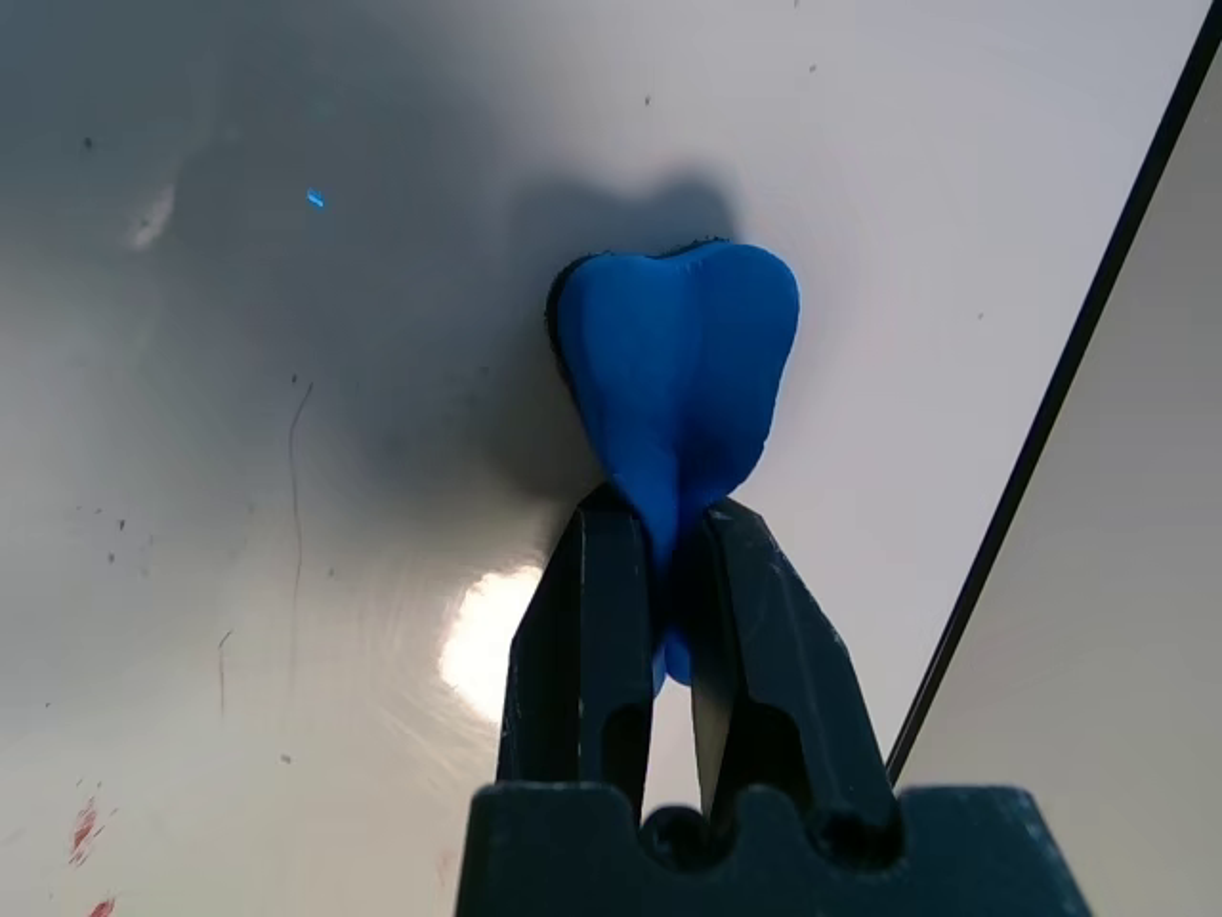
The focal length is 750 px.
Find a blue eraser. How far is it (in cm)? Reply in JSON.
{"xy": [680, 371], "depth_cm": 11.2}
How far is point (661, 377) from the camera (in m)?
0.111
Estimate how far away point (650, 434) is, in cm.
11.3
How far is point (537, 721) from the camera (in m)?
0.079
